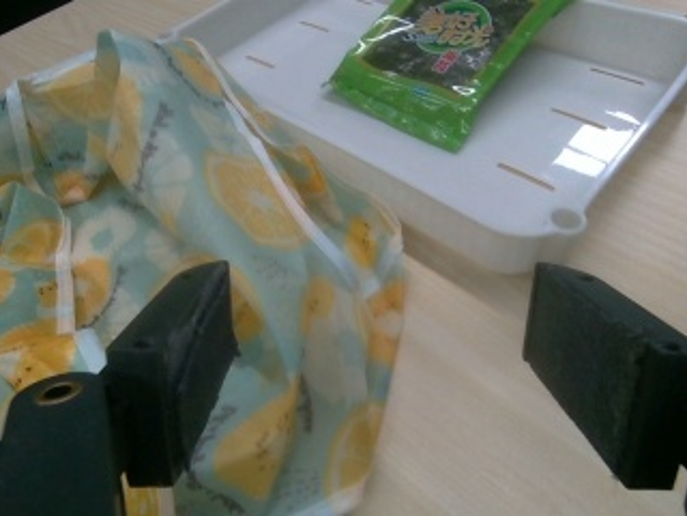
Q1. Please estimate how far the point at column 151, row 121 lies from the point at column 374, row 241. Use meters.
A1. ~0.119 m

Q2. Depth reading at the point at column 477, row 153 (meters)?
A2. ~0.287 m

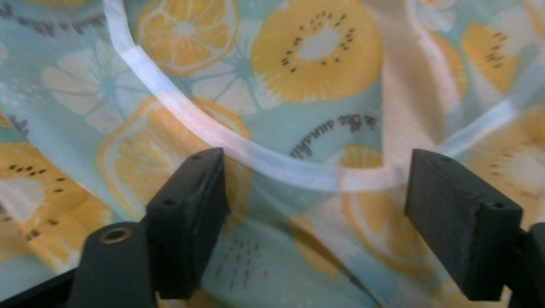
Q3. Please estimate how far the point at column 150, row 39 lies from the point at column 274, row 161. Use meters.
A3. ~0.089 m

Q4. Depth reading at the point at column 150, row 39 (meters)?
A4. ~0.150 m

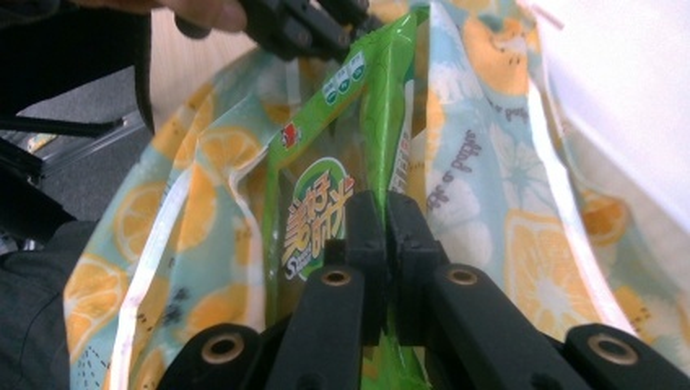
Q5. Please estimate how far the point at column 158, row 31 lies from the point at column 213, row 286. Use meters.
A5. ~0.299 m

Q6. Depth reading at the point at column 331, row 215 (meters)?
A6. ~0.142 m

